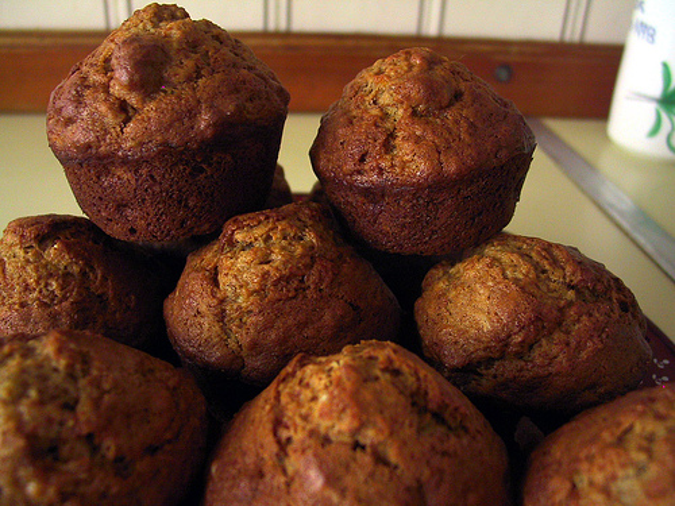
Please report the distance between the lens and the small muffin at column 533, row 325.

24.4 centimeters

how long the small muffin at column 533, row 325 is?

6.8 centimeters

